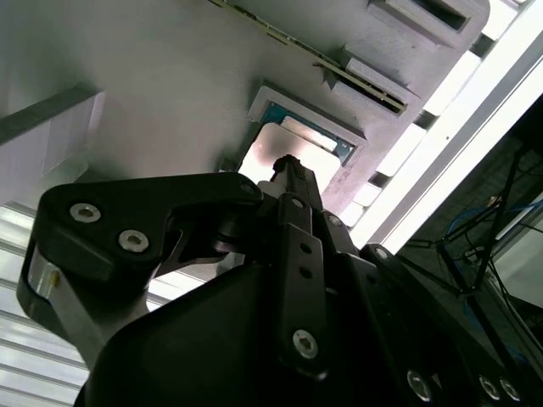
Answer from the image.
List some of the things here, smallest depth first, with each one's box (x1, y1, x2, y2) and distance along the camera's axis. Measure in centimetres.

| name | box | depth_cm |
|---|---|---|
| black metal frame | [18, 156, 534, 407] | 7.2 |
| black metal frame | [400, 147, 527, 295] | 99.9 |

